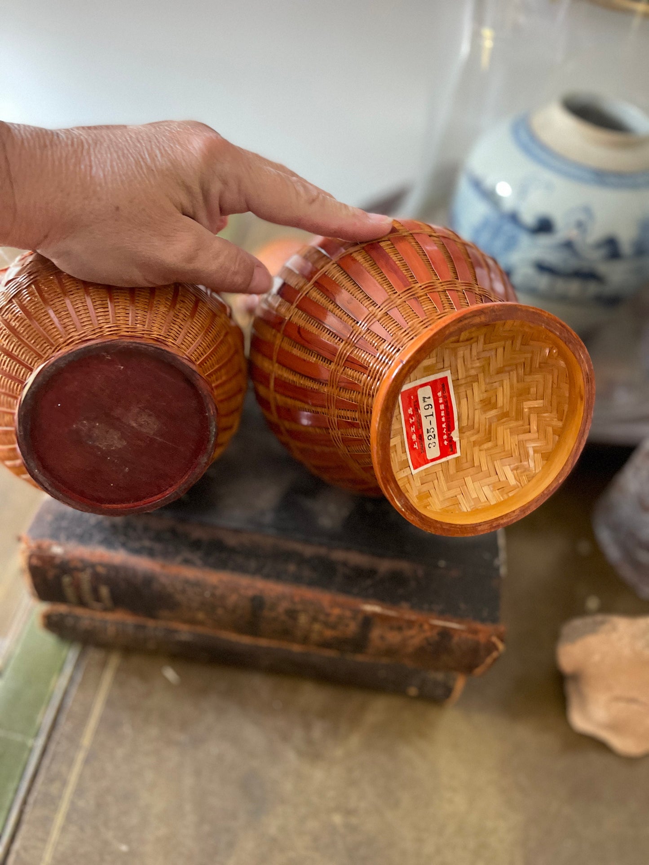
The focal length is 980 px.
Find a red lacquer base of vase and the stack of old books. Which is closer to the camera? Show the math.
Red lacquer base of vase: at (117, 426), depth ≈ 39.4 cm
Stack of old books: at (275, 580), depth ≈ 47.3 cm
Depths: 39.4 < 47.3
Answer: red lacquer base of vase
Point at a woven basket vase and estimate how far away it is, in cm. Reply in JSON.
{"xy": [421, 379], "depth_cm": 39.3}
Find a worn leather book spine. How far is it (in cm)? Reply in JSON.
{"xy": [259, 606], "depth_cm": 48.1}
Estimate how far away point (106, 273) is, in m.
0.389
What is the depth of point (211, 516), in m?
0.481
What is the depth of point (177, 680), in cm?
53.6
